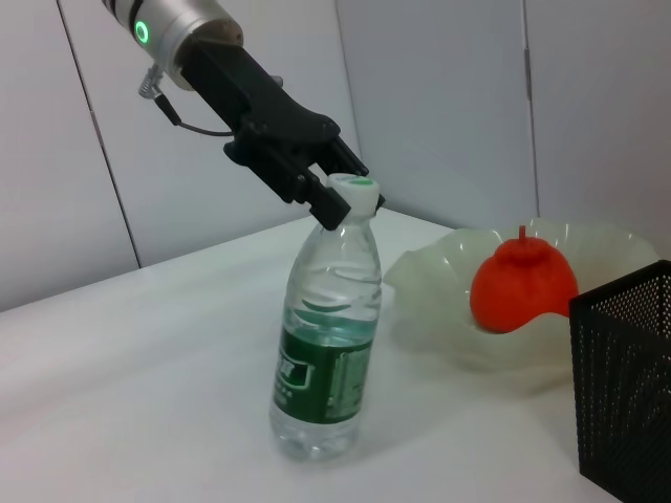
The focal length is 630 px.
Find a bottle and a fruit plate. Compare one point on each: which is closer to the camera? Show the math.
Bottle: at (333, 290), depth ~ 37.9 cm
Fruit plate: at (430, 278), depth ~ 58.4 cm
Depths: 37.9 < 58.4
Answer: bottle
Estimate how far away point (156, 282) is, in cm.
80.6
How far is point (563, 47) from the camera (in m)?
0.564
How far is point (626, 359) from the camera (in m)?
0.305
